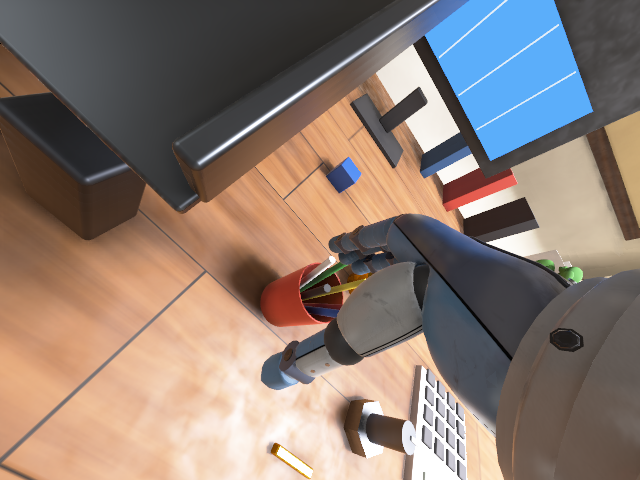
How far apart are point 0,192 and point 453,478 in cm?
75.1

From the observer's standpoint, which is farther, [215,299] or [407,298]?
[215,299]

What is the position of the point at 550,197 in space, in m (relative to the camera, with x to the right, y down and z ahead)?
(1.912, -0.353, 1.886)

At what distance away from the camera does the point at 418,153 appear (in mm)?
1125

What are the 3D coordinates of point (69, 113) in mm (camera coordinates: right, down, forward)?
(-157, -80, 143)

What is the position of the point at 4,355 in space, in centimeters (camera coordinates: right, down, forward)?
(-22.4, 8.2, 16.1)

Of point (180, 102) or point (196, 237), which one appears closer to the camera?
point (180, 102)

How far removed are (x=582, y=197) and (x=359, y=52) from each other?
106.85 inches

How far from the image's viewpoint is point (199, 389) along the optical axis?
22.9cm

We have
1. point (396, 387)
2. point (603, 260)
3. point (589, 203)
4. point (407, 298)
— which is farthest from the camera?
point (603, 260)

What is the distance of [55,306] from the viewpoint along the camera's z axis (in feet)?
0.605

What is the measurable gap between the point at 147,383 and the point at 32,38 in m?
0.245

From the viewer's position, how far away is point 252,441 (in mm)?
245

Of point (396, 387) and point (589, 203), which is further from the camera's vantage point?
point (589, 203)

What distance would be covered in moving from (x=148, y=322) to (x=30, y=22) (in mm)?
226

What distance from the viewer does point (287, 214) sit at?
391 millimetres

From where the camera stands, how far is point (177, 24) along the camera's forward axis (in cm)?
7.9

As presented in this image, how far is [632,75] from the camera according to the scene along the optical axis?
54.9 cm

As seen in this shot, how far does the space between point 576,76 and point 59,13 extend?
945 mm

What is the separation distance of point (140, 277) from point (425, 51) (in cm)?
88.6

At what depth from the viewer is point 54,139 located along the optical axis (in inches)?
5.27

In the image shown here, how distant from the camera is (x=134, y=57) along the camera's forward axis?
74 mm

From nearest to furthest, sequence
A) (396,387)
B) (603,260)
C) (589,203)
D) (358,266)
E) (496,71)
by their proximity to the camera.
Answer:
1. (358,266)
2. (396,387)
3. (496,71)
4. (589,203)
5. (603,260)
